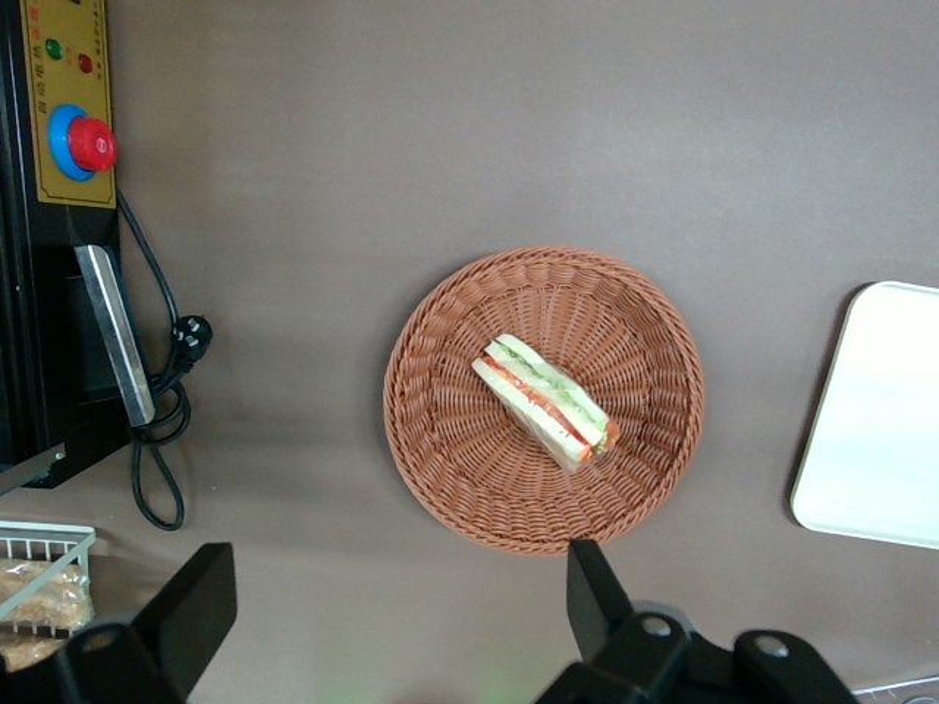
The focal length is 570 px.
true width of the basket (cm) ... 29.3
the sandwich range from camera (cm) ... 50.0
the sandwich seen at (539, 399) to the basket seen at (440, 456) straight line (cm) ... 12.8
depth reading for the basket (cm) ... 56.7
